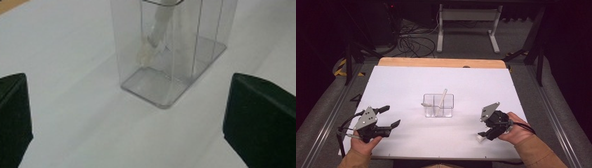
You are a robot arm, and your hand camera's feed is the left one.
> Give me the range from the camera to the spot at pixel [231, 44]. I need it in centimeters.
roughly 34.4 cm
> Give me the range from the camera to the white toothbrush @ [164, 4]. I need it in centimeters.
roughly 20.6 cm
> Give me the range from the camera to the spot at pixel [45, 126]. I need it in centimeters.
roughly 25.0 cm
> Give me the range from the camera to the spot at pixel [10, 109]. I need it in centimeters.
roughly 8.4 cm
> Give me the range from the camera to the spot at pixel [135, 87]. I need it in centimeters.
roughly 27.4 cm
> Give me the range from the camera to the spot at pixel [139, 167]. I need it in centimeters.
roughly 21.7 cm
> Need depth of the spot at pixel [149, 69] from the camera. I need it in centimeters.
roughly 24.9 cm
> Give me the direct distance from the white toothbrush @ [164, 4] to the spot at pixel [10, 109]. I need it in centimeters.
roughly 14.8 cm
